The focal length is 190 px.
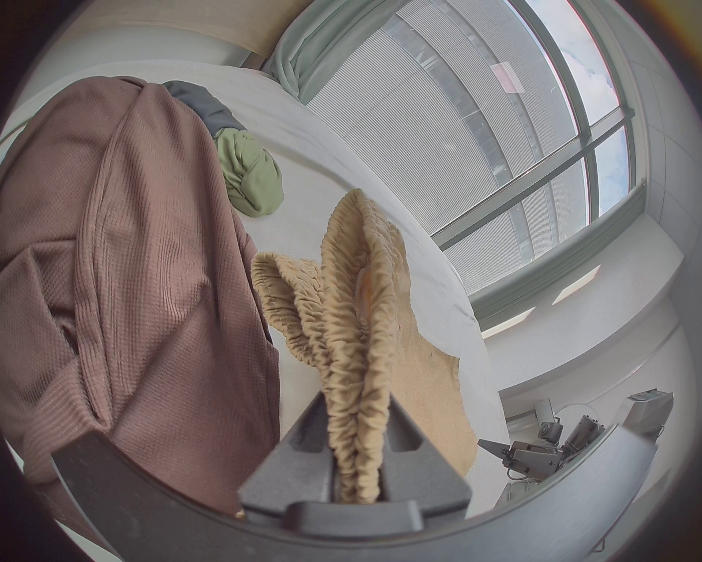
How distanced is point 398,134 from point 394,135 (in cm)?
2.5

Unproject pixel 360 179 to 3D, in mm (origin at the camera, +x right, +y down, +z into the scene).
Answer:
(34, -357, 616)

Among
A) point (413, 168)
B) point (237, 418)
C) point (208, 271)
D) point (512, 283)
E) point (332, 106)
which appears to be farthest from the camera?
point (512, 283)

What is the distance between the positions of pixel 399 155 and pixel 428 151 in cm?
19.1

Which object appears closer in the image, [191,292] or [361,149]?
[191,292]

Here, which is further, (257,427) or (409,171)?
(409,171)

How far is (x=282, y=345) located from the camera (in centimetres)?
15.9

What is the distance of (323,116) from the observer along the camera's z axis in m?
0.876

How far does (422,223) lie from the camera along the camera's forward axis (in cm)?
135.3

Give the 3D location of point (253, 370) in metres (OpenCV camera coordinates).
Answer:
(-0.067, 0.062, 0.114)

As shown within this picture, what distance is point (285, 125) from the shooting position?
397 millimetres

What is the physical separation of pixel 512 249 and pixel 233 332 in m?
1.901

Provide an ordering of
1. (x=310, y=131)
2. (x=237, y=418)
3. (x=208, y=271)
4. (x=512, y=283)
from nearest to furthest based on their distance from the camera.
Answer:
(x=237, y=418)
(x=208, y=271)
(x=310, y=131)
(x=512, y=283)

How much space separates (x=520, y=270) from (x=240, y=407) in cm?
205.8

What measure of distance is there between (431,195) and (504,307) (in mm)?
1346

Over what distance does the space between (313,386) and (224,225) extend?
0.158m

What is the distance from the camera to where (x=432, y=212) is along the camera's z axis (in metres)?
1.278

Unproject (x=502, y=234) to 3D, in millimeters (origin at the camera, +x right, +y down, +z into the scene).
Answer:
(1203, -370, 1223)

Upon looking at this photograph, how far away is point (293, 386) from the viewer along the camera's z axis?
0.146 metres

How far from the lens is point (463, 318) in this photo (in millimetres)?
784

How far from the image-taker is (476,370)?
0.571 metres

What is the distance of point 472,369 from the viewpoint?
53.1cm

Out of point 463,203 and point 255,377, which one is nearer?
point 255,377
